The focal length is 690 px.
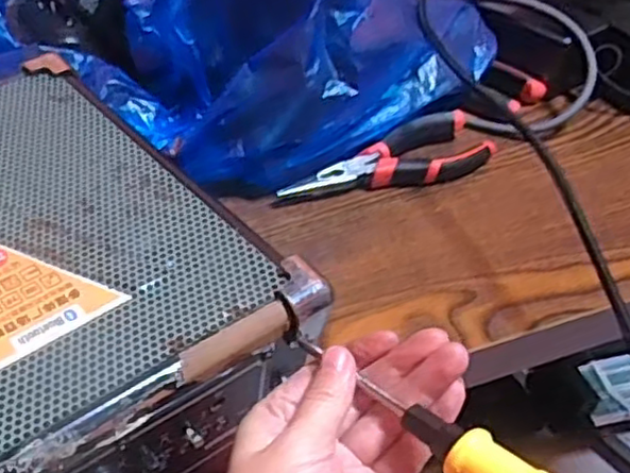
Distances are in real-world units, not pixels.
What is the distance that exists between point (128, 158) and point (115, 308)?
0.329 feet

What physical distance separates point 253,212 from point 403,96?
0.455 feet

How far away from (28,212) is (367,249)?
8.81 inches

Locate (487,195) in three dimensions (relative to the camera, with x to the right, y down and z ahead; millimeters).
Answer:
(110, -24, 515)

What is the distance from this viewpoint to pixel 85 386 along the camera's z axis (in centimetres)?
24.4

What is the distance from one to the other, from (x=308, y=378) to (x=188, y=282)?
65mm

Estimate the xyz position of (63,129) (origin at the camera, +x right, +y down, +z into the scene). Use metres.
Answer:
(-0.134, -0.057, 0.359)

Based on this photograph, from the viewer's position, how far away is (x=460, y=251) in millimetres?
467

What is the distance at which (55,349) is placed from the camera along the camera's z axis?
25.6cm

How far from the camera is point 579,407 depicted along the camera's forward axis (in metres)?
1.154

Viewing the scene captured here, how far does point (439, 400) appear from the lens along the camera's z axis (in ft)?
0.879

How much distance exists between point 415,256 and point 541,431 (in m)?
0.838

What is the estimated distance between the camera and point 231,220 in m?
0.322

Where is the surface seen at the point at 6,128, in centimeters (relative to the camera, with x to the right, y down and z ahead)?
(-16.3, -5.8, 35.3)

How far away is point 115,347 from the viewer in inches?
10.21

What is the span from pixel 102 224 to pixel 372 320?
175 mm

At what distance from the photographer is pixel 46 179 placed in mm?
331

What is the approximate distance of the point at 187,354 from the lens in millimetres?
261
